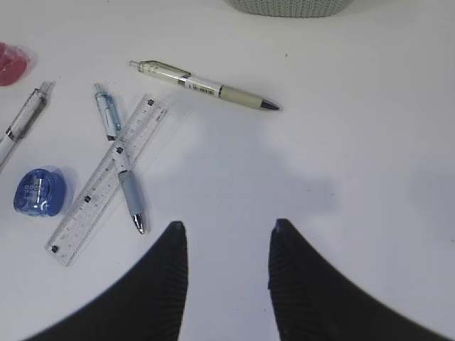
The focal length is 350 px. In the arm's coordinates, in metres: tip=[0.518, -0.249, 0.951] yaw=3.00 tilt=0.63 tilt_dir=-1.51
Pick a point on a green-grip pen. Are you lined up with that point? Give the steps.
Green-grip pen: pixel (207, 86)
Where the gripper would land if it went straight down: (251, 225)
Error right in the picture: about -0.037 m
Error up in the picture: about 0.124 m
Picture right, in the arm's axes = (cos(yaw), sin(yaw)) = (cos(3.00), sin(3.00)) = (-0.990, 0.141)
Picture up, in the arm's axes = (-sin(yaw), cos(yaw)) = (-0.141, -0.990)
Move = error right * picture right + error up * picture up = -0.037 * (-0.990, 0.141) + 0.124 * (-0.141, -0.990) = (0.019, -0.128) m
New position = tip + move = (0.518, -0.249) + (0.019, -0.128) = (0.537, -0.377) m
Distance to move = sqrt(0.019^2 + (-0.128)^2) = 0.129 m
Lined up (within 0.02 m)? 0.129 >= 0.02, so no
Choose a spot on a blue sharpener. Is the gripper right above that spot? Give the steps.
Blue sharpener: pixel (41, 192)
Where the gripper would land if it went straight down: (251, 225)
Error right in the picture: about -0.175 m
Error up in the picture: about 0.031 m
Picture right, in the arm's axes = (cos(yaw), sin(yaw)) = (cos(3.00), sin(3.00)) = (-0.990, 0.141)
Picture up, in the arm's axes = (-sin(yaw), cos(yaw)) = (-0.141, -0.990)
Move = error right * picture right + error up * picture up = -0.175 * (-0.990, 0.141) + 0.031 * (-0.141, -0.990) = (0.169, -0.055) m
New position = tip + move = (0.518, -0.249) + (0.169, -0.055) = (0.687, -0.304) m
Distance to move = sqrt(0.169^2 + (-0.055)^2) = 0.178 m
Lined up (within 0.02 m)? 0.178 >= 0.02, so no
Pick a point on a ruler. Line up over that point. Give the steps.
Ruler: pixel (106, 182)
Where the gripper would land if it went straight down: (251, 225)
Error right in the picture: about -0.126 m
Error up in the picture: about 0.040 m
Picture right, in the arm's axes = (cos(yaw), sin(yaw)) = (cos(3.00), sin(3.00)) = (-0.990, 0.141)
Picture up, in the arm's axes = (-sin(yaw), cos(yaw)) = (-0.141, -0.990)
Move = error right * picture right + error up * picture up = -0.126 * (-0.990, 0.141) + 0.040 * (-0.141, -0.990) = (0.119, -0.057) m
New position = tip + move = (0.518, -0.249) + (0.119, -0.057) = (0.637, -0.306) m
Distance to move = sqrt(0.119^2 + (-0.057)^2) = 0.132 m
Lined up before the move (within 0.02 m)? 0.132 >= 0.02, so no
